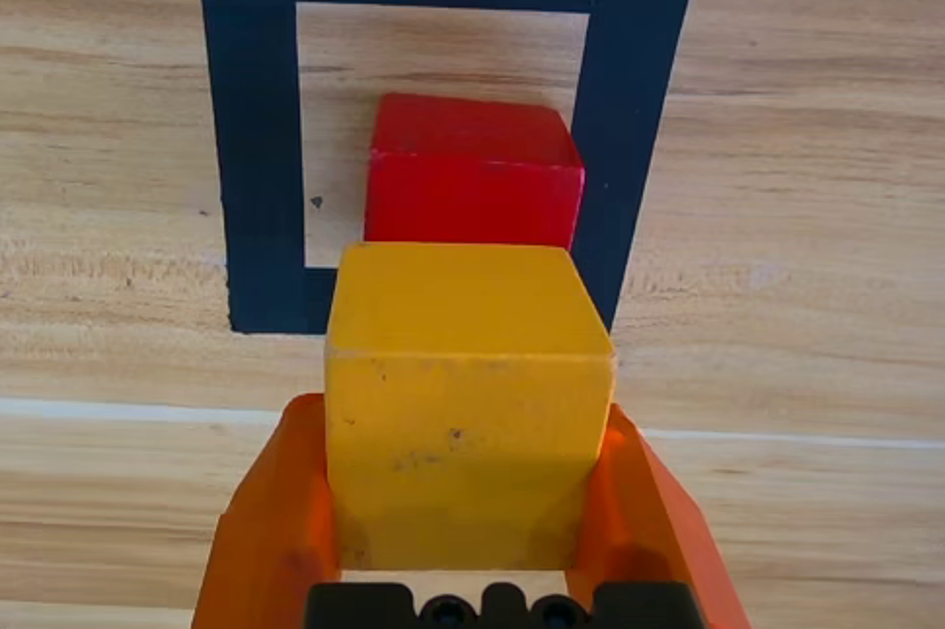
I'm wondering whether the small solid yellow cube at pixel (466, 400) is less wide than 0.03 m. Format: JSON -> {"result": false}
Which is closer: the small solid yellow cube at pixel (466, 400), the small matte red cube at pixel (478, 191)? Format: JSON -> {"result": "small solid yellow cube"}
